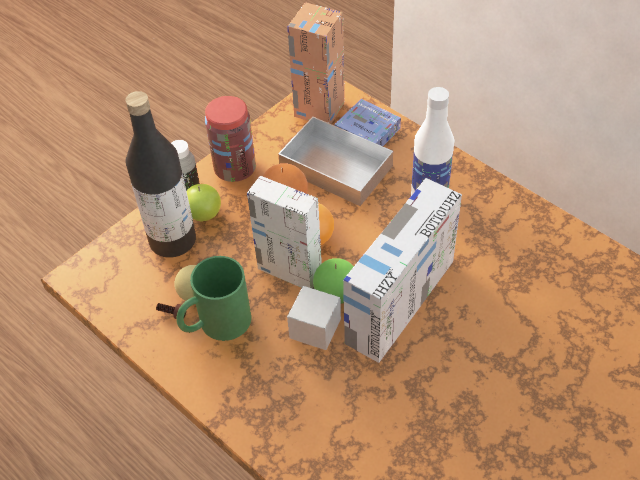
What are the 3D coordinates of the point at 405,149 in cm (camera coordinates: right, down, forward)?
(14.7, -15.5, 157.1)

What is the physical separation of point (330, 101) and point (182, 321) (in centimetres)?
50.0

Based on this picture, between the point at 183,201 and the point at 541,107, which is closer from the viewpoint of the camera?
the point at 183,201

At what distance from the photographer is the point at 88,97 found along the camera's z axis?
306.1cm

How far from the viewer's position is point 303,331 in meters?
1.31

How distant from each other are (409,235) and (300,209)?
15.3 cm

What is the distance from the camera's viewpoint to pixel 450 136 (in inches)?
53.98

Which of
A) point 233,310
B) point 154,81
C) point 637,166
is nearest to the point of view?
point 233,310

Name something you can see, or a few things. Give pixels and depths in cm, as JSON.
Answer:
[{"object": "box", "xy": [317, 62], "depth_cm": 150.5}, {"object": "tray", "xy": [337, 160], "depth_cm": 155.6}]

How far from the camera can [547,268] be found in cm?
140.3

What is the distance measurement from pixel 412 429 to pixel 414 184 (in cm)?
40.4

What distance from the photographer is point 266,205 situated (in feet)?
4.20

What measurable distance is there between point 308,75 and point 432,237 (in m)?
0.42

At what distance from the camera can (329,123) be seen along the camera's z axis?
1605 mm

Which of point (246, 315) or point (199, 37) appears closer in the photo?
point (246, 315)

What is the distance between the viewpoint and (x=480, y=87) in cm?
176.6

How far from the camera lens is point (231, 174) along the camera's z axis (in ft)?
4.97

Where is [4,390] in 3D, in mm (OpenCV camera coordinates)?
(-817, 390, 2370)
